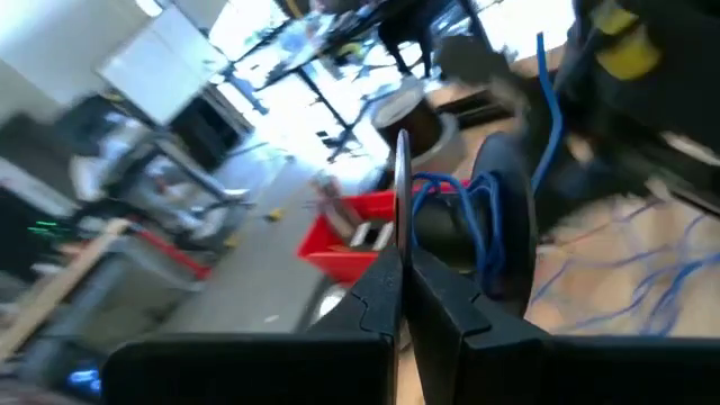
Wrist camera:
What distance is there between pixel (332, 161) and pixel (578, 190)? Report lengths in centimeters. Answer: 284.2 cm.
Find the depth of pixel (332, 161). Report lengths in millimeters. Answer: 2982 mm.
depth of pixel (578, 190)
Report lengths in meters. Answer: 0.187 m.
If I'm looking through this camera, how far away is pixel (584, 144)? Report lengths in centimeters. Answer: 18.5 cm.
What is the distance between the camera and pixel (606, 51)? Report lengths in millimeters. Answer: 163 mm.
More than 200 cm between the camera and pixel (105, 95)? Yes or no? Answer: Yes.
